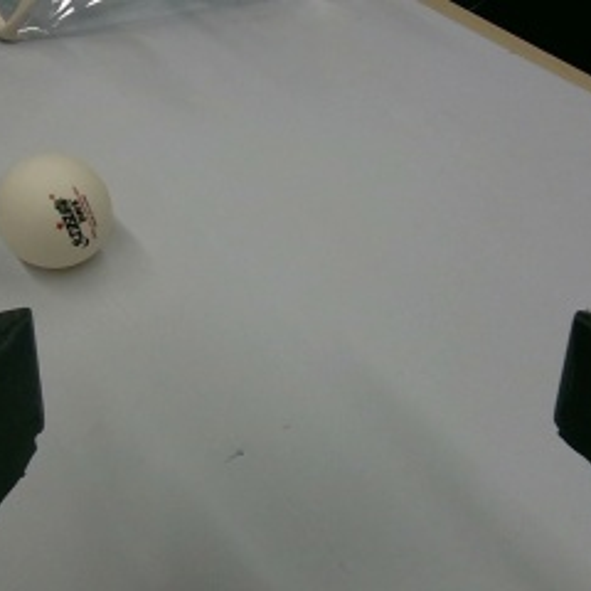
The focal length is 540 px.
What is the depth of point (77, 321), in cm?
18.2
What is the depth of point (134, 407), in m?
0.17
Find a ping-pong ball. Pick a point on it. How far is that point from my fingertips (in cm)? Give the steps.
Where the fingertips would meet: pixel (295, 326), depth ≈ 11.2 cm
Ping-pong ball: pixel (52, 205), depth ≈ 17.0 cm
Forward = object depth - fingertip depth = 17.0 - 11.2 = 5.8 cm
Right of the fingertips ≈ -7.2 cm
Down from the fingertips ≈ -3.5 cm
Straight-line distance = √(forward² + right² + down²) = √(5.8² + (-7.2)² + (-3.5)²) = 9.9 cm
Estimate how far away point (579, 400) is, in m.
0.08
